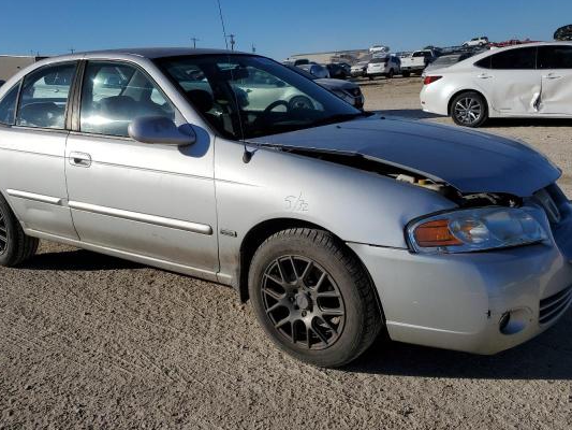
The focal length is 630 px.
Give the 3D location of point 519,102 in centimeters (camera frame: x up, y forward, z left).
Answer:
(191, 1092, -399)

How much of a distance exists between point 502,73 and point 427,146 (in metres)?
8.50

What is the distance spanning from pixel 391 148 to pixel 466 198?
1.62 feet

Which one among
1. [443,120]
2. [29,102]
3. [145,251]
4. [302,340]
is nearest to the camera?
[302,340]

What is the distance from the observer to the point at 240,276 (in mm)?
3421

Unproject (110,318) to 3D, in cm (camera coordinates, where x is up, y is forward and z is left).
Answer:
(-64, 385, 108)

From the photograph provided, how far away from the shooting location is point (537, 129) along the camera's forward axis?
1089 cm

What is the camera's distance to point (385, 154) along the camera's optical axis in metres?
3.12

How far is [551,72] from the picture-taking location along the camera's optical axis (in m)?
10.6

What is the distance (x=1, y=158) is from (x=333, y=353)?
114 inches

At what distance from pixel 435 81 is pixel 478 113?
1061 millimetres

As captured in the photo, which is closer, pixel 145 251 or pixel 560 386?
pixel 560 386

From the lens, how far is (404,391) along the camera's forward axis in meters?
2.95

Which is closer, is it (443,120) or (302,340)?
(302,340)

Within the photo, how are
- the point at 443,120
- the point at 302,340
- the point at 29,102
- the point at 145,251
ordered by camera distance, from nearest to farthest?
the point at 302,340 → the point at 145,251 → the point at 29,102 → the point at 443,120

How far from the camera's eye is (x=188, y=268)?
12.1ft

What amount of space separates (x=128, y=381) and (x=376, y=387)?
3.95 feet

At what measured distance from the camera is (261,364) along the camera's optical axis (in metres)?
3.22

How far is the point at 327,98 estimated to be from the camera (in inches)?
175

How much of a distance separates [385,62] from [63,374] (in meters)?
41.2

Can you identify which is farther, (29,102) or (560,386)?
(29,102)

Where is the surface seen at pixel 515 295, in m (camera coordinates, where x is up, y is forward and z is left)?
(-0.34, 2.75, -0.99)

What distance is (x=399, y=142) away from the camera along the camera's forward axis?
3.36 meters
